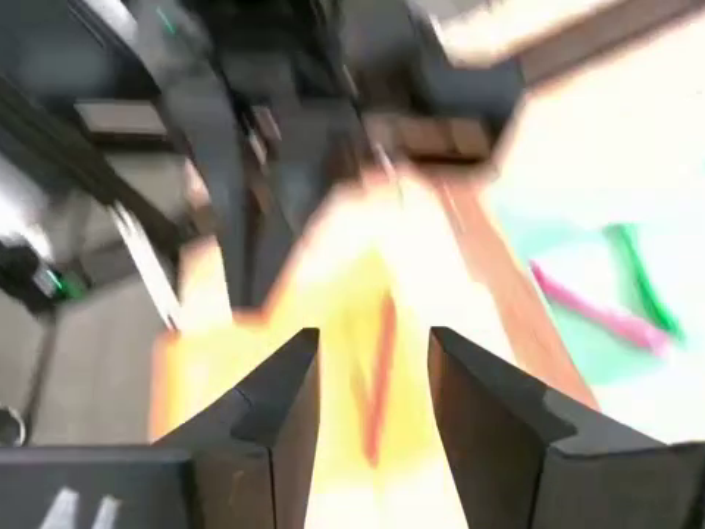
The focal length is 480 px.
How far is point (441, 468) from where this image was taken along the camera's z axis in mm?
379

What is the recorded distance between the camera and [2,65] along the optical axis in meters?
0.439

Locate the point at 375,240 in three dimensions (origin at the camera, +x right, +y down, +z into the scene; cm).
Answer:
(2.5, -2.7, 53.2)

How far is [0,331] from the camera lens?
248.6cm

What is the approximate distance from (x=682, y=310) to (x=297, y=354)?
0.384 m

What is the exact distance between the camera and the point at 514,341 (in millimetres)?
410

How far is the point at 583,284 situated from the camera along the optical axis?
1.349 feet

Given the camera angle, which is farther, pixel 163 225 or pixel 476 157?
pixel 163 225

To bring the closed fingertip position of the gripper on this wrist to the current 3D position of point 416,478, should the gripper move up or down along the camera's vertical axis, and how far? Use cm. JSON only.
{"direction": "down", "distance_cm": 15.3}

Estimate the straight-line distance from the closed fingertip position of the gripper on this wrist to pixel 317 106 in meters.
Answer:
0.099

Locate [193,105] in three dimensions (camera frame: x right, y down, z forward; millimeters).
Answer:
(-60, -60, 177)

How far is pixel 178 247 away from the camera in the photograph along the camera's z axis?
64.1 centimetres

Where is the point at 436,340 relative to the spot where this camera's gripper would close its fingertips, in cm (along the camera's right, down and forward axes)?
(1.1, -0.3, -1.1)

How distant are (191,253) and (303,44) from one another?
1.730 feet

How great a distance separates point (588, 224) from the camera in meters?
0.437

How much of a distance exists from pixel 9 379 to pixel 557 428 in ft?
9.061

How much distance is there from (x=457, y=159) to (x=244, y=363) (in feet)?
1.255

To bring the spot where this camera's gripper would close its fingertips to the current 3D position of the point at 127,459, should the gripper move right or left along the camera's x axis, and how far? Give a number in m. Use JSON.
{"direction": "left", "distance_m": 0.023}

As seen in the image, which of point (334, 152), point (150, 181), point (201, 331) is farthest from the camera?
point (150, 181)

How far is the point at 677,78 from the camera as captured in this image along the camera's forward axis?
477 millimetres

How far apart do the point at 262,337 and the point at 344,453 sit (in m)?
0.157

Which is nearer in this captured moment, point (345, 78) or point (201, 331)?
point (345, 78)

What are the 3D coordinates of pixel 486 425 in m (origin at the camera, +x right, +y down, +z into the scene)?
(0.021, 0.025, 0.075)

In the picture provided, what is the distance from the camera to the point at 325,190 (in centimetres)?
17.3

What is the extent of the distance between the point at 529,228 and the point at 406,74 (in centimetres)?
32.7

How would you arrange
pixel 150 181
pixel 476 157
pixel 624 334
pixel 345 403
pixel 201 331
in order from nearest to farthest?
pixel 476 157 < pixel 624 334 < pixel 345 403 < pixel 201 331 < pixel 150 181

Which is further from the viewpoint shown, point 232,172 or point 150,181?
point 150,181
